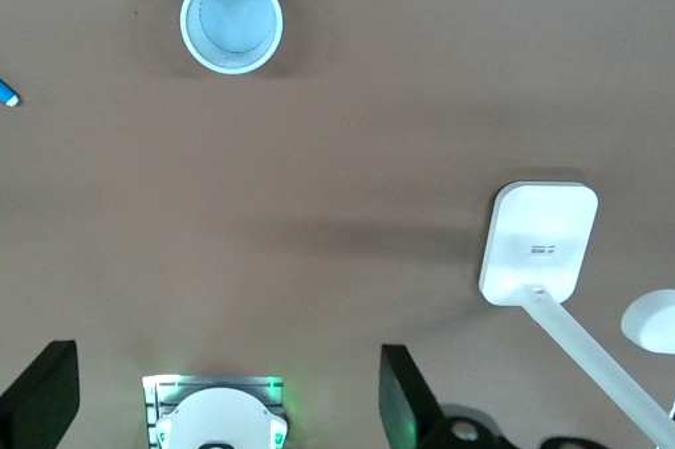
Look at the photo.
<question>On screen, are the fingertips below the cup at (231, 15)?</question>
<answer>yes</answer>
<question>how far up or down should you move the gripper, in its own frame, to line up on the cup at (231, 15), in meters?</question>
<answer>0.177 up</answer>
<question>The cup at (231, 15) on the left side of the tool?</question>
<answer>yes</answer>
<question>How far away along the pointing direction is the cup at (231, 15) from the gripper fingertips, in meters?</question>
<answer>0.394</answer>
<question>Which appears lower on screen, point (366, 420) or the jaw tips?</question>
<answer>point (366, 420)</answer>
